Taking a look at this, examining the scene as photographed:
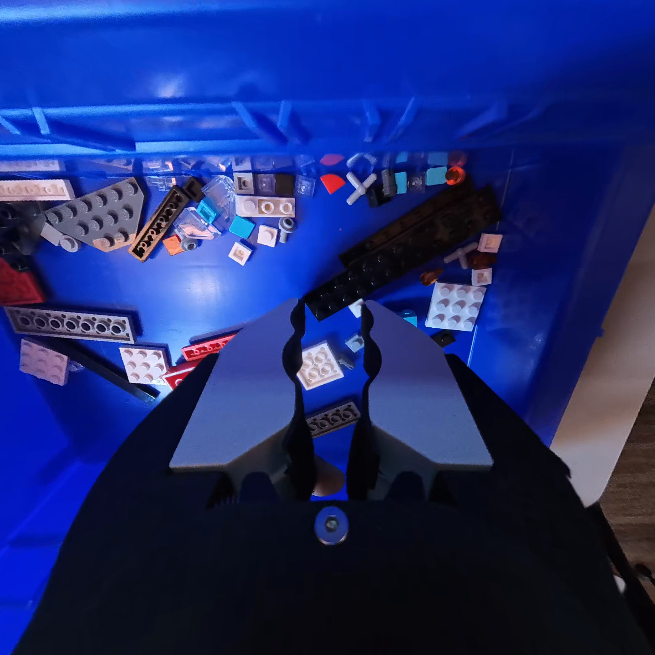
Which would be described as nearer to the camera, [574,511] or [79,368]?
[574,511]

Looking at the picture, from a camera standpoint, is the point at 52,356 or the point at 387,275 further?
the point at 52,356

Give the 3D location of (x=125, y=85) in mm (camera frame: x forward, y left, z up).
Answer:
(46, 31, 37)

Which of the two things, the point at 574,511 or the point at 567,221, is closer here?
the point at 574,511

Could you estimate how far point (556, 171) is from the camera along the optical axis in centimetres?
9.6

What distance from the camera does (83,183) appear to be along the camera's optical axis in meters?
0.131

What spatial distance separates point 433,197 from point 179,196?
0.364ft

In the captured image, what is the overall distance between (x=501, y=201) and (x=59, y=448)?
29.5 cm

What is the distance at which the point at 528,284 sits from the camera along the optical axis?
11.3 centimetres

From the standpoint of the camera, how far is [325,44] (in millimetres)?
36

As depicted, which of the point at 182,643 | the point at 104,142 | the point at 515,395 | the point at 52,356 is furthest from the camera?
the point at 52,356

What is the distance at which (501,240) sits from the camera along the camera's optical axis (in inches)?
5.02

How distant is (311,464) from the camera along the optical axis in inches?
6.80

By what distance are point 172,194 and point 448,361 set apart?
0.434ft

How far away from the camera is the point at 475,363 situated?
0.155 m

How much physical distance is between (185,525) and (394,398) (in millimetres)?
52

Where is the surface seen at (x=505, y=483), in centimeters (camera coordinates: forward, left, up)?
(5.8, -3.6, -3.2)

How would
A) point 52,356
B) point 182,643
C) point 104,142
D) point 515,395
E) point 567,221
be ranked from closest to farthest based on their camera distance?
point 182,643 → point 104,142 → point 567,221 → point 515,395 → point 52,356

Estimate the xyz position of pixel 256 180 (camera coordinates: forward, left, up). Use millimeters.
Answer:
(124, 30, 62)

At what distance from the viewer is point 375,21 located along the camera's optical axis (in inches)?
1.27

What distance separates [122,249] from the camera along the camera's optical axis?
144 mm

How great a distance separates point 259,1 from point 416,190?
0.107 meters

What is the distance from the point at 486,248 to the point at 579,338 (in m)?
0.052
